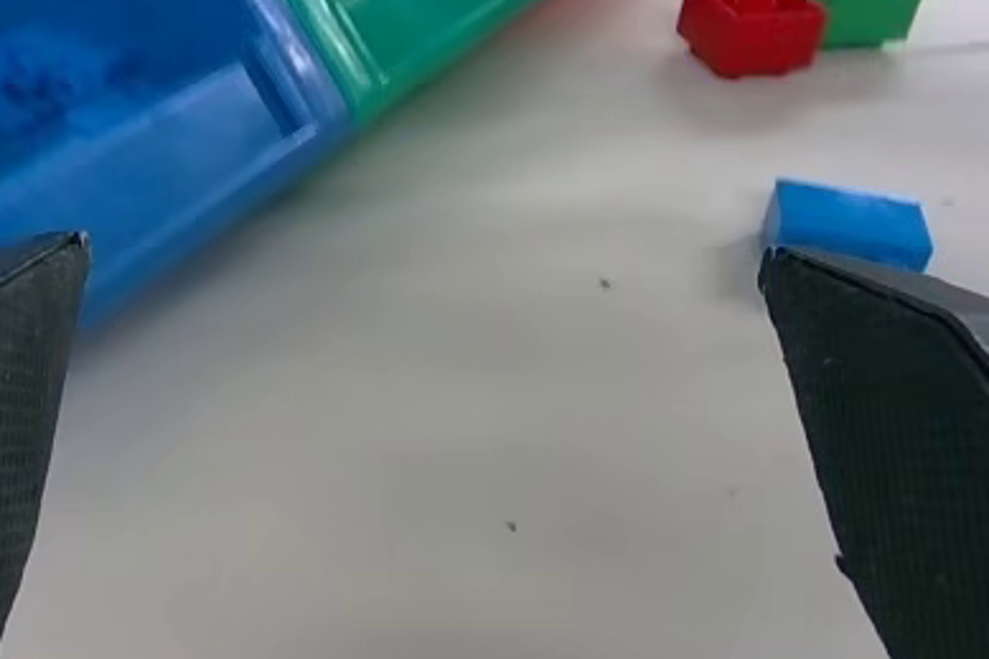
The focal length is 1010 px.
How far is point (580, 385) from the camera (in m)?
0.196
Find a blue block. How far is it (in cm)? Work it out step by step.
Pixel: (880, 230)
Opposite edges: (769, 210), (929, 238)
Size in the image = √((929 − 769)² + (238 − 210)²) = 162 px
Physical size ≈ 3.3 cm
Distance from the camera = focal length × physical size / size in the image = 1010 × 3.3 / 162 = 20.6 cm
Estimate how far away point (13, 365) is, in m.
0.081
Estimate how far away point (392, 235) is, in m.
0.237
